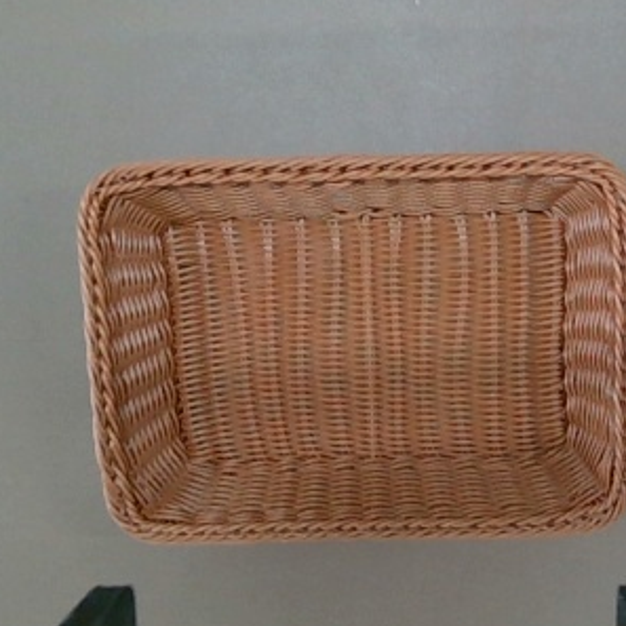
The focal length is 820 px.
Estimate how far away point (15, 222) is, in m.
0.556
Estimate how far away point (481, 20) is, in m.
0.545
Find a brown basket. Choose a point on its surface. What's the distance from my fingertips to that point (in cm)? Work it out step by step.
Where the fingertips would meet: pixel (379, 604), depth ≈ 16.4 cm
Brown basket: pixel (342, 344), depth ≈ 56.2 cm
Forward = object depth − fingertip depth = 56.2 − 16.4 = 39.8 cm
Right of the fingertips ≈ -5.0 cm
Down from the fingertips ≈ -2.9 cm
Straight-line distance = √(forward² + right² + down²) = √(39.8² + (-5.0)² + (-2.9)²) = 40.2 cm
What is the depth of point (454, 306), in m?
0.559
